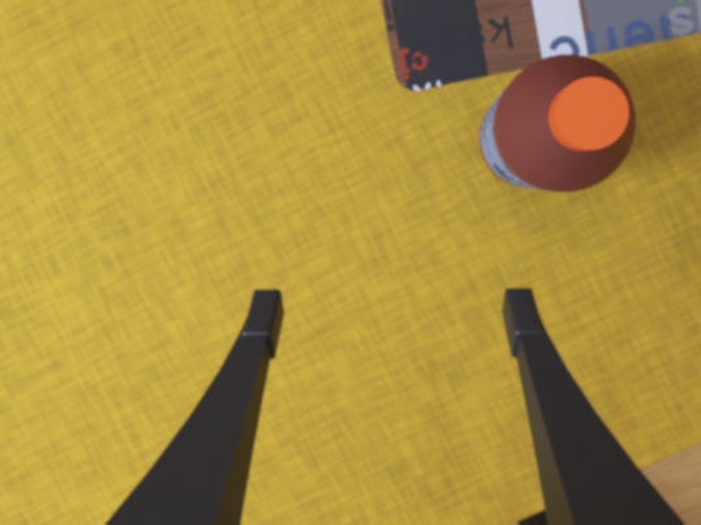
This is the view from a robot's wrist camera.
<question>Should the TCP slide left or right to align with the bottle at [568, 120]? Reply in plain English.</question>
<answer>Right!</answer>
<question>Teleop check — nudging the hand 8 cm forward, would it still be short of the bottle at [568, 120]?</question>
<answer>yes</answer>
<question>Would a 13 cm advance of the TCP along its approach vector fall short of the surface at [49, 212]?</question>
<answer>yes</answer>
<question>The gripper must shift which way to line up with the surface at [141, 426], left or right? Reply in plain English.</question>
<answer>Left.</answer>
